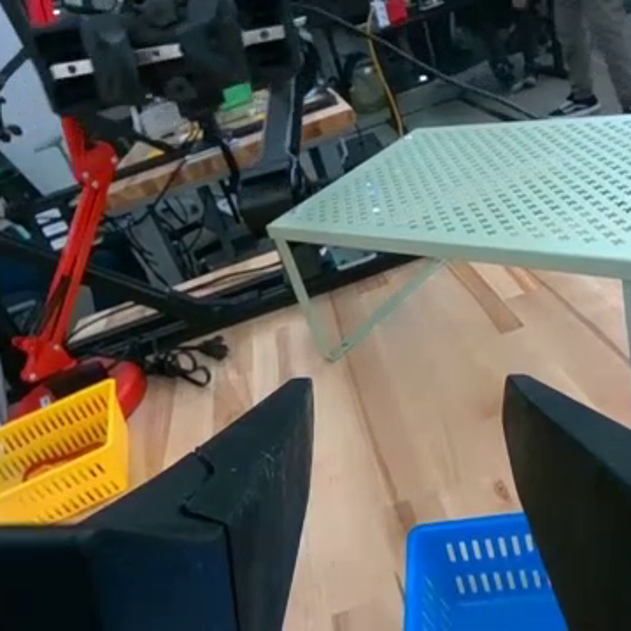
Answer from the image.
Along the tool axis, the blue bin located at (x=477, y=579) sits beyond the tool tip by 5.8 inches.
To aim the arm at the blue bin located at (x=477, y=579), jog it 2.0 inches right and 7.6 inches down.
